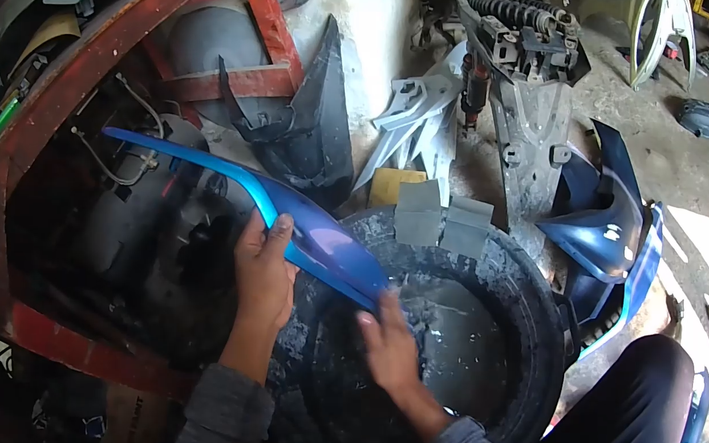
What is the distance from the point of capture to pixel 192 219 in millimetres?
932

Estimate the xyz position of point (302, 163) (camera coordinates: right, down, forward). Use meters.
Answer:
(-0.128, -0.142, 0.843)

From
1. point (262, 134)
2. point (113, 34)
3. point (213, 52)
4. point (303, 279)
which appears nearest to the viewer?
point (113, 34)

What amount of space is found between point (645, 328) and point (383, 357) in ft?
2.181

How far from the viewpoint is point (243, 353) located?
12.03 inches

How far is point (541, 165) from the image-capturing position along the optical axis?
63.7 centimetres

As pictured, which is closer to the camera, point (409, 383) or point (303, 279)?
point (409, 383)

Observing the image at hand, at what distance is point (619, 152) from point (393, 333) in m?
0.846

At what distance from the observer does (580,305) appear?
23.07 inches

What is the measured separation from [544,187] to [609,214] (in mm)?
160

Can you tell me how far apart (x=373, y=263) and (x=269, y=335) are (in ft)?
0.731

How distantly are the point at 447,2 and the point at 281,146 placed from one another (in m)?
0.786

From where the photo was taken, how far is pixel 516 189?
26.77 inches

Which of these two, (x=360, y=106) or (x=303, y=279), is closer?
(x=303, y=279)

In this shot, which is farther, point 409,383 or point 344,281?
point 344,281

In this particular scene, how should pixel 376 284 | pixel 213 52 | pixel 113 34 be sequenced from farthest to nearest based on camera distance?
1. pixel 213 52
2. pixel 376 284
3. pixel 113 34

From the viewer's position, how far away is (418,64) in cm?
112.9

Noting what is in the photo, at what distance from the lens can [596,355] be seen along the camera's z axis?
0.590 metres

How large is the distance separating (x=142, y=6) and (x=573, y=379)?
1.013 metres

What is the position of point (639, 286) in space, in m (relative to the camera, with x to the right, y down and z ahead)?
(0.615, 0.142, 0.565)

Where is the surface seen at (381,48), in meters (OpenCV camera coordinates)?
(0.070, -0.463, 0.858)

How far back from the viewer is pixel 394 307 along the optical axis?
0.492 m

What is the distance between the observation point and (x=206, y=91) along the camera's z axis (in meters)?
0.897
